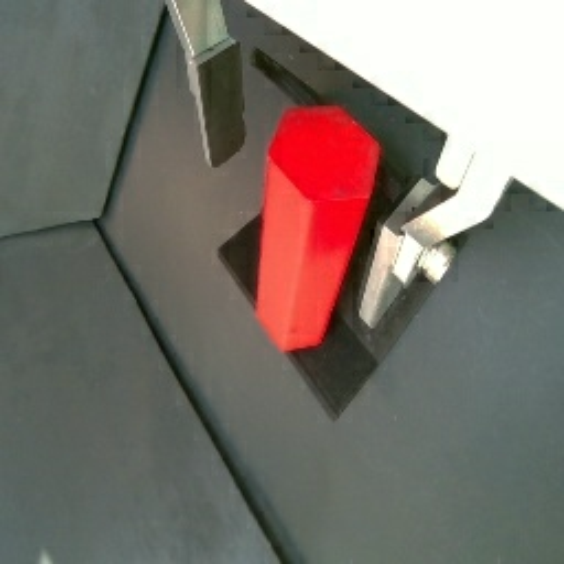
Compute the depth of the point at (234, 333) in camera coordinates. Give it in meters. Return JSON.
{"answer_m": 0.293}
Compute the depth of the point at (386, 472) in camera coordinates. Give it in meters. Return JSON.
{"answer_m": 0.228}
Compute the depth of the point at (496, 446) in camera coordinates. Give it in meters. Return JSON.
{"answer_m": 0.192}
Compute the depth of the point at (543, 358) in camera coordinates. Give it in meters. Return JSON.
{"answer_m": 0.178}
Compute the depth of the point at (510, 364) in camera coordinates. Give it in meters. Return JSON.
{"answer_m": 0.186}
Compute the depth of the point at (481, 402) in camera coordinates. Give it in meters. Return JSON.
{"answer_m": 0.195}
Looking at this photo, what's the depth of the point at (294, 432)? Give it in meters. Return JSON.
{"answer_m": 0.267}
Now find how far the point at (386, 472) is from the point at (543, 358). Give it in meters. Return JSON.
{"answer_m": 0.106}
